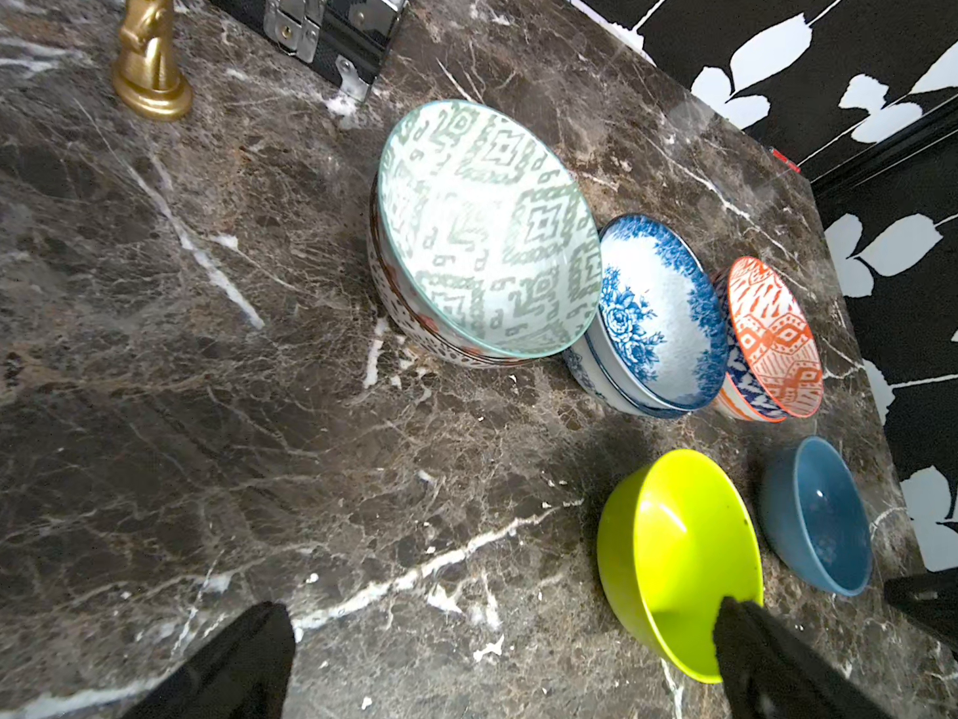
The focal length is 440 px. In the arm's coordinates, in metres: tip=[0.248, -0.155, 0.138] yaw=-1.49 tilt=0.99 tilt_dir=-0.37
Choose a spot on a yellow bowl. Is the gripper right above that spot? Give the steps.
Yellow bowl: pixel (674, 550)
Going straight down, the gripper lands at: (345, 592)
Offset right in the picture ~ 0.205 m
Offset up in the picture ~ 0.017 m
Picture right, in the arm's axes = (cos(yaw), sin(yaw)) = (cos(-1.49), sin(-1.49)) = (0.081, -0.997)
Picture up, in the arm's axes = (-sin(yaw), cos(yaw)) = (0.997, 0.081)
Move = offset right * picture right + offset up * picture up = 0.205 * (0.081, -0.997) + 0.017 * (0.997, 0.081) = (0.034, -0.203) m
Target = tip + move = (0.248, -0.155) + (0.034, -0.203) = (0.282, -0.358) m
Distance to move = sqrt(0.034**2 + (-0.203)**2) = 0.206 m
Lined up (within 0.02 m)? 0.206 >= 0.02, so no
